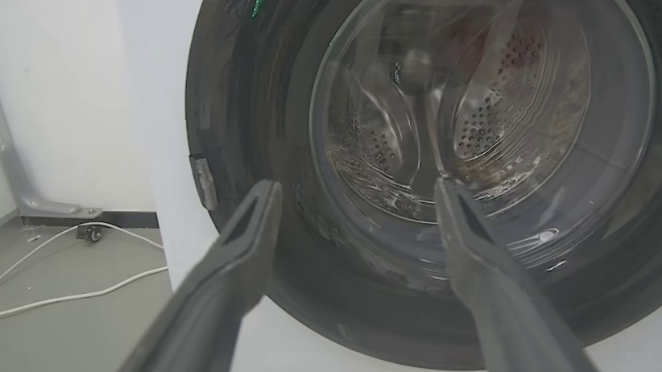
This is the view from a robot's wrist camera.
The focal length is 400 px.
Work out how far pixel (427,246) is from the camera's viewpoint. Use centimetres. Roughly is fine. Reply in plain English.
Maybe 43 cm.
Can you tell me whether pixel (277,95) or pixel (418,246) is closer to the camera? Reply in plain English.
Pixel (277,95), by the look of it.
How far does pixel (436,116) lie from the point of view of this shot (centimetres)? Roughly is fine. Reply in plain English.
Around 39 cm.
Depth-wise, pixel (436,325) or pixel (117,127): which comes first? Reply in plain English.
Pixel (436,325) is closer.
Checking: how far is pixel (204,217) from my camera right now (centimetres)? Roughly is fine. Reply in plain English.
Approximately 40 cm.
Pixel (418,246) from pixel (117,127), distance (centimetres)? Roughly is fine. Reply in plain English.
About 87 cm.
